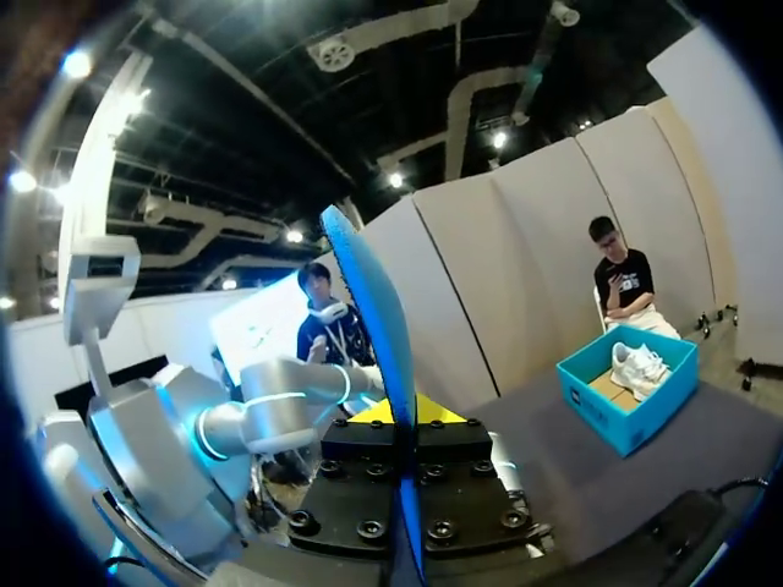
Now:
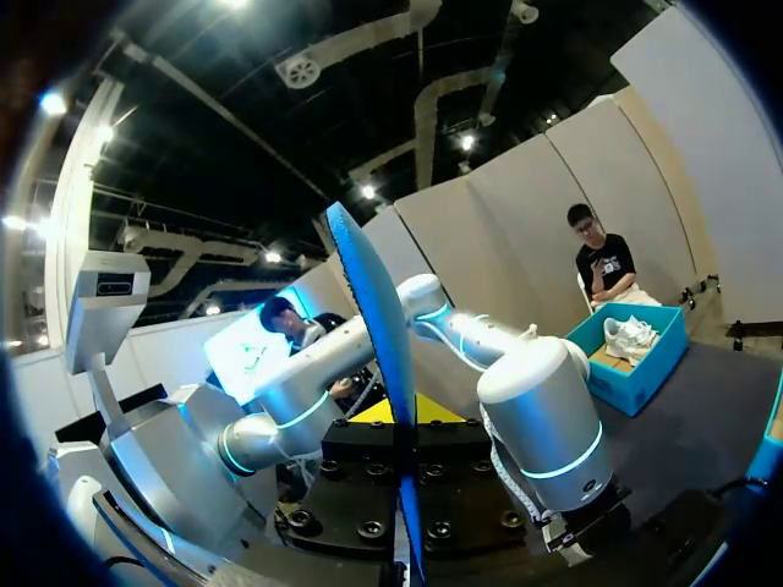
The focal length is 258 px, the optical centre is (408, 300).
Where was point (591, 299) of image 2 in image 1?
[605, 314]
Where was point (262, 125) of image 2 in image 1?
[291, 106]
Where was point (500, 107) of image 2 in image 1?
[535, 107]
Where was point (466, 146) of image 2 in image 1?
[498, 143]
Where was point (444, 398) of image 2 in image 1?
[445, 398]
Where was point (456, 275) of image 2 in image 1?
[469, 275]
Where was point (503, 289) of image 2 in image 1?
[517, 294]
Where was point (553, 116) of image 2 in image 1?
[587, 122]
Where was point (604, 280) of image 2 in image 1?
[621, 297]
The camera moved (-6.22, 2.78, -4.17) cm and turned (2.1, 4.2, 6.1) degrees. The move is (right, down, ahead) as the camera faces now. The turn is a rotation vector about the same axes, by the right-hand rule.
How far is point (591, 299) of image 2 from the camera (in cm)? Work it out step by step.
Match in image 1: (605, 314)
Lens distortion: too large to triangulate
Depth ≈ 151.3 cm
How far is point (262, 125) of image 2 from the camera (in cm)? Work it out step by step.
Match in image 1: (291, 106)
Lens distortion: too large to triangulate
Depth ≈ 277.7 cm
